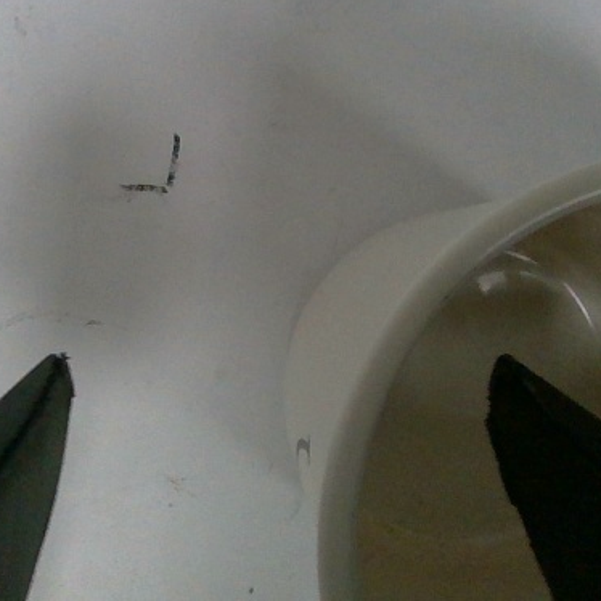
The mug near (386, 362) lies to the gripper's right.
